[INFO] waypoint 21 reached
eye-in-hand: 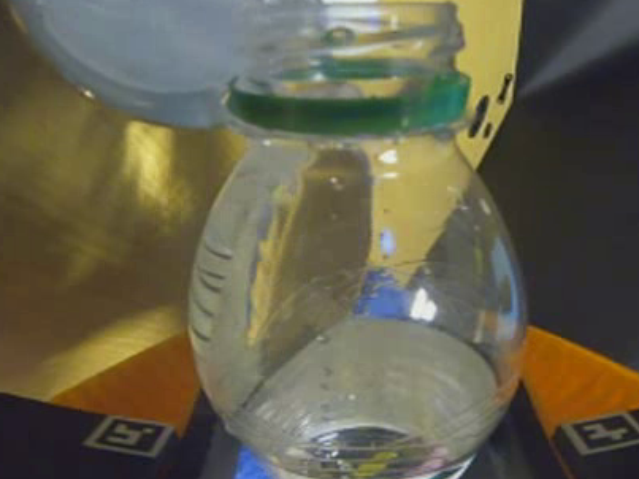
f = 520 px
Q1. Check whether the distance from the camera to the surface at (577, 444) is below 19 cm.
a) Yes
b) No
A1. a)

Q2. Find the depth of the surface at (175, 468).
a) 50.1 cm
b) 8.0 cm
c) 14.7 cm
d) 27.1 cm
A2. b)

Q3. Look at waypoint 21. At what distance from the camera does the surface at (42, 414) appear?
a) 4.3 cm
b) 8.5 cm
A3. b)

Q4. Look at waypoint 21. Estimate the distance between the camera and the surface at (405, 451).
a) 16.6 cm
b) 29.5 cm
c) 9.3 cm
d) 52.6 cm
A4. c)

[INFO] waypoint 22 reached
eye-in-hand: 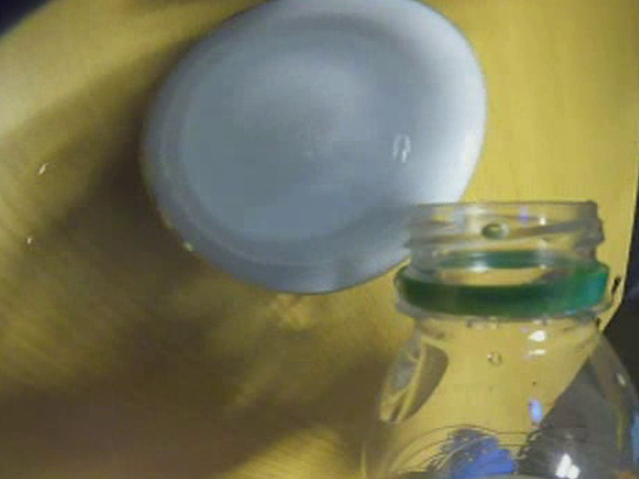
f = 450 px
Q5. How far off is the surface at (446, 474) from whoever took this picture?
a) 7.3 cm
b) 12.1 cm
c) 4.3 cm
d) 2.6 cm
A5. a)

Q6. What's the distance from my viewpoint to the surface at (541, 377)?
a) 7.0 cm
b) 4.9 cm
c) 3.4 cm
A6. a)

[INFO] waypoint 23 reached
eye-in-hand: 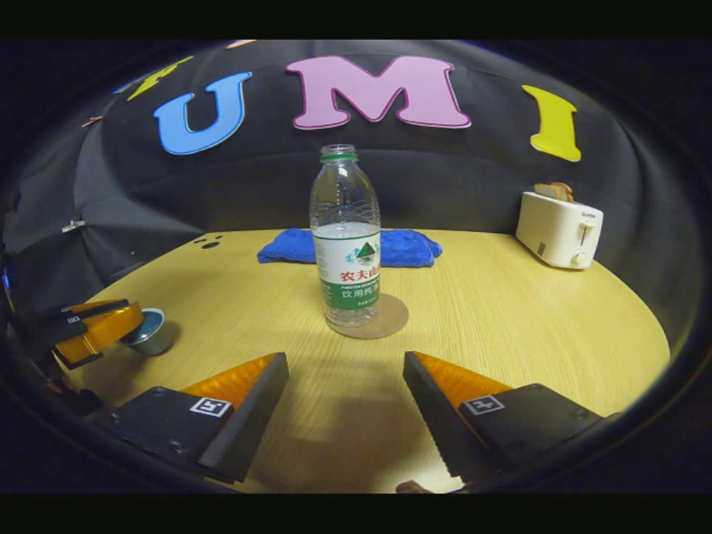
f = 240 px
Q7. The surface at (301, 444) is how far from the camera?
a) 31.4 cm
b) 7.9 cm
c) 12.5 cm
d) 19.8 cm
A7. c)

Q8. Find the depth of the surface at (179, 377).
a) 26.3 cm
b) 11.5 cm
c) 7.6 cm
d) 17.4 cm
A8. d)

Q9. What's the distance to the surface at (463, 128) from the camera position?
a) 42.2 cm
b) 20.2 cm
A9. a)

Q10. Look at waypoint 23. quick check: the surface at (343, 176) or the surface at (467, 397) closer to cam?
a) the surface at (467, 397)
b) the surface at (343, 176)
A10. a)

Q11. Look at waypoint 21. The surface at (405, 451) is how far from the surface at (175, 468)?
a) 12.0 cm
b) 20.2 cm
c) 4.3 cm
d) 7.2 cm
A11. c)

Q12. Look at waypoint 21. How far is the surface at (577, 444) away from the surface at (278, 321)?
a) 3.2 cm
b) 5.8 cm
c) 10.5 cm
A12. b)

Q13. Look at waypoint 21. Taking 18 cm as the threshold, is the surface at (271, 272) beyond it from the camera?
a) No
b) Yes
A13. a)

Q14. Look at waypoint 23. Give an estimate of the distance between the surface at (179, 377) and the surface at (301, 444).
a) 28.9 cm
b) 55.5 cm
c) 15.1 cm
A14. c)

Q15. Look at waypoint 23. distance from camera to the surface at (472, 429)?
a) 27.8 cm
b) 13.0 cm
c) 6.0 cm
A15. c)

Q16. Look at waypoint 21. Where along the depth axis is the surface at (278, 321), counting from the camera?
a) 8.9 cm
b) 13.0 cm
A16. a)

